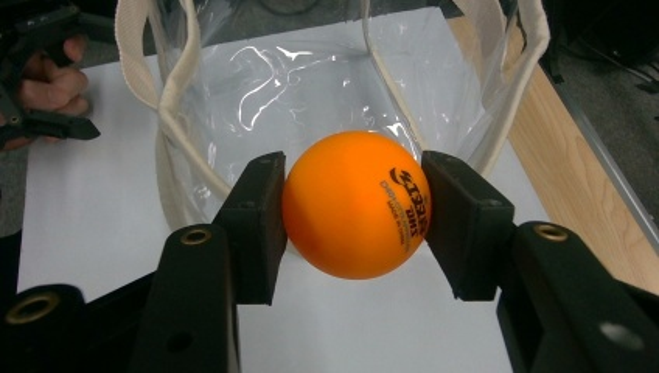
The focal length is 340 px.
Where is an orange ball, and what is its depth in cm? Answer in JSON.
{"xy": [355, 198], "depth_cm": 8.6}
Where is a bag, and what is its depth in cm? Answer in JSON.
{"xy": [286, 72], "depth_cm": 39.2}
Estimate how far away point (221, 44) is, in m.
0.40
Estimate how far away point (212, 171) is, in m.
0.11
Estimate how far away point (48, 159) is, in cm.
34.6
